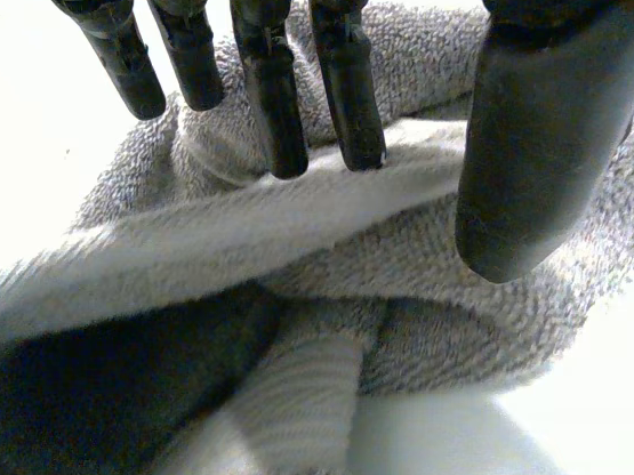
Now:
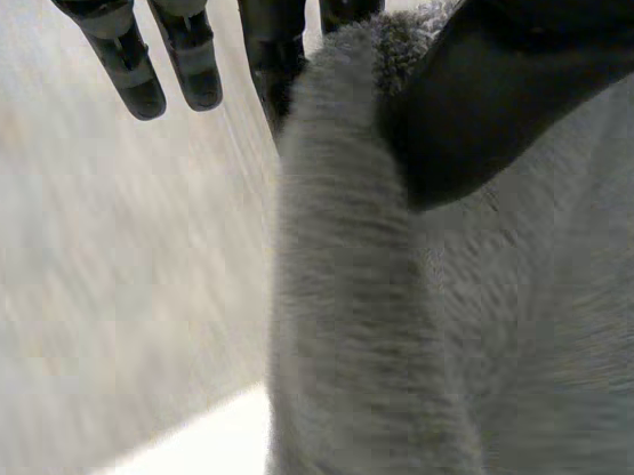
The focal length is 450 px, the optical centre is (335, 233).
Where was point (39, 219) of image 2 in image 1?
out of view
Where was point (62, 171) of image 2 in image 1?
out of view
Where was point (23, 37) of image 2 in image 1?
out of view
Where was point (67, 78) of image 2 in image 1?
out of view
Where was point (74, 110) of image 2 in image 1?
out of view
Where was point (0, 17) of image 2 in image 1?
out of view
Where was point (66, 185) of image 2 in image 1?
out of view
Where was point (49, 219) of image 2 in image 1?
out of view
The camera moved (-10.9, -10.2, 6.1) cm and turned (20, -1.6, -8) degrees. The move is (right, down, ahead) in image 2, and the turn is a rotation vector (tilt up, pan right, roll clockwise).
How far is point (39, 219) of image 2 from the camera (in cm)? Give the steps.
Match in image 1: out of view, so can't triangulate
Estimated depth ≈ 49.7 cm
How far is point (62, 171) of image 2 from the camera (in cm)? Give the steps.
Match in image 1: out of view, so can't triangulate
Estimated depth ≈ 50.7 cm
